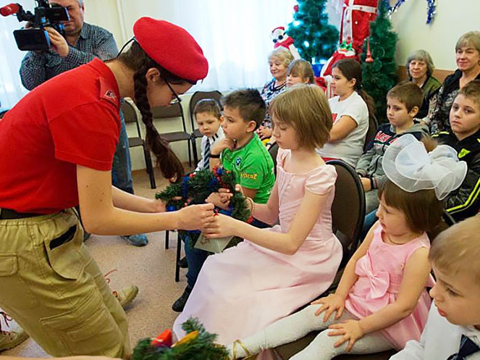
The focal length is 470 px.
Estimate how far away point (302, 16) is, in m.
3.845
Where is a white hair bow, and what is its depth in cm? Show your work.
Position in the image: (423, 166)
Opposite edges: (383, 156), (464, 177)
Size in the image = √((464 - 383)² + (177 - 156)²) = 84 px
Actual size ≈ 21.4 cm
Depth = focal length × actual size / size in the image = 470 × 21.4 / 84 = 119.7 cm
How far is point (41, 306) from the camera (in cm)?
115.0
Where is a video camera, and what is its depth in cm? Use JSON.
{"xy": [36, 17], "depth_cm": 180.8}
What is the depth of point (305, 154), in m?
1.475
